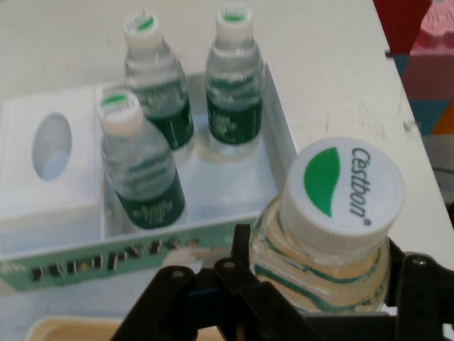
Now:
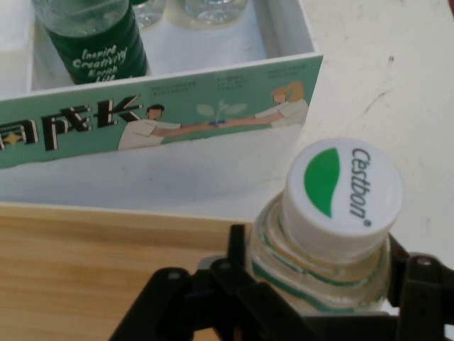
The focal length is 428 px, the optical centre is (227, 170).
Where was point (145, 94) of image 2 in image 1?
[186, 232]
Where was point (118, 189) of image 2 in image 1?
hidden
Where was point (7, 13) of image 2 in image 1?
[82, 171]
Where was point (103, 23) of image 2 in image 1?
[159, 189]
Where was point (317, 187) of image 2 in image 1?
moved
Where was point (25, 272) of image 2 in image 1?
out of view
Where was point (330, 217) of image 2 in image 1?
moved
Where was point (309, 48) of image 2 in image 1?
hidden
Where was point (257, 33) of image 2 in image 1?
[267, 165]
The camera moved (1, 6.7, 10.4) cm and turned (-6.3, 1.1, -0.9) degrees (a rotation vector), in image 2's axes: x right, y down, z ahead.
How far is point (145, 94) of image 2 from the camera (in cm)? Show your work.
In image 1: (186, 232)
Lens distortion: small
With the camera's turn undone = (186, 232) rotated by (6.3, -1.1, 0.9) degrees = (178, 184)
Shift in y = 184 - 94 = 90 px
Pixels from centre = 184 - 170 = 14 px
Depth = (focal length · move down - pixels from centre · move ahead) / shift = (428 · 6.7 - 14 · 10.4) / 90 = (2867.6 - 145.6) / 90 = 2722 / 90 = 30.2 cm
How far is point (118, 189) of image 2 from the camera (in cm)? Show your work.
In image 1: hidden, so can't triangulate
Depth by eye ≈ 33.6 cm
